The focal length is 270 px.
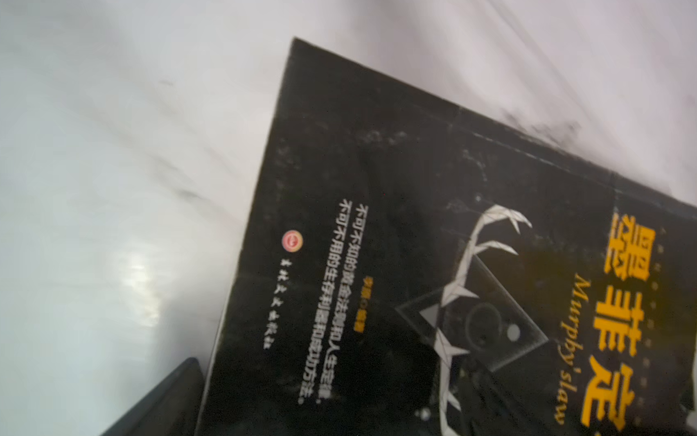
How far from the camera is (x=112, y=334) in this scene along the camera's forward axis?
0.271 ft

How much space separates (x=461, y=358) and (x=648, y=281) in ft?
0.305

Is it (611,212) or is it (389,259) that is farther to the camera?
(611,212)

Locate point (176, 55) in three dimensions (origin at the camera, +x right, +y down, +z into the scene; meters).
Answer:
(-0.056, -0.049, 0.087)

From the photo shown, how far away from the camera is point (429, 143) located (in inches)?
3.82

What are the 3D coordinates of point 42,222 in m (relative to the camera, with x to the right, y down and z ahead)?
(-0.092, 0.001, 0.078)

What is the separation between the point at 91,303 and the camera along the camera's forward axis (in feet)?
0.267

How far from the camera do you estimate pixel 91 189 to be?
3.21 inches

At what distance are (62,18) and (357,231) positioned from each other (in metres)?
0.107

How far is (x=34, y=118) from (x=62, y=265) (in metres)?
0.042

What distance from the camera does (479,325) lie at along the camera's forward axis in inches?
3.86

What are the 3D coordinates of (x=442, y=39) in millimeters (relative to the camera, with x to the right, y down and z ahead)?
(37, -67, 113)

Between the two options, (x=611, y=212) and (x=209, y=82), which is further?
(x=611, y=212)

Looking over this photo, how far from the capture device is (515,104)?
123mm

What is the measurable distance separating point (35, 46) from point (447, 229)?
13.8 cm

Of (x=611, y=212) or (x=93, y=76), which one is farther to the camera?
(x=611, y=212)

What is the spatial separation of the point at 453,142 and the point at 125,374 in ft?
0.426

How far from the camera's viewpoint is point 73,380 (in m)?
0.080

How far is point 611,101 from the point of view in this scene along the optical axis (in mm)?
136

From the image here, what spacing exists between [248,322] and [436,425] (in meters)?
0.070

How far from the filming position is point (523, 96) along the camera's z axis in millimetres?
124
